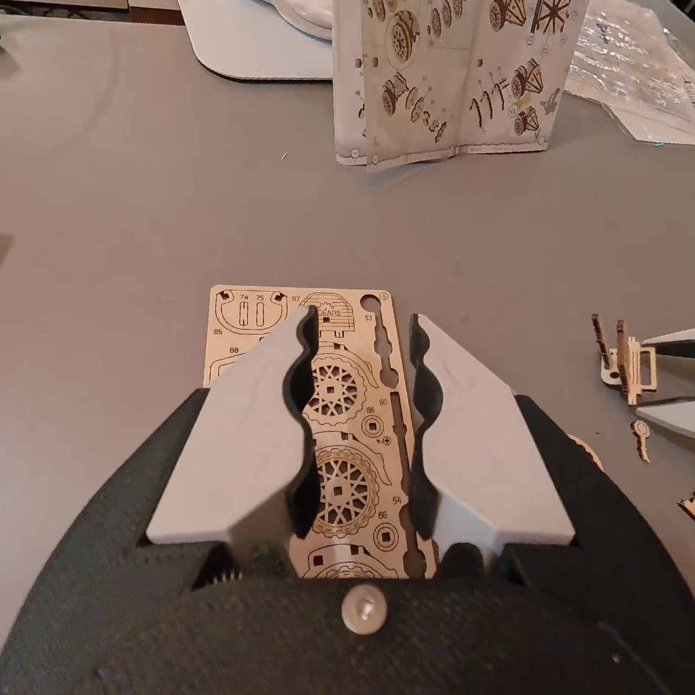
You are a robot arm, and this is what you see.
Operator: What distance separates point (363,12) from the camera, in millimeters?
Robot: I'd say 186 mm.
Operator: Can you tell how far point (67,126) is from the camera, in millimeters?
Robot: Close to 223 mm.
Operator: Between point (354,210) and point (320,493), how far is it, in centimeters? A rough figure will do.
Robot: Just about 16 cm.
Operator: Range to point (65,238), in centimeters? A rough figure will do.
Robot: 19 cm.
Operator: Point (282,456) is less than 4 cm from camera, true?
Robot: no
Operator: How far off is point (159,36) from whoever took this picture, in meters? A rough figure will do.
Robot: The camera is 0.27 m from point (159,36).
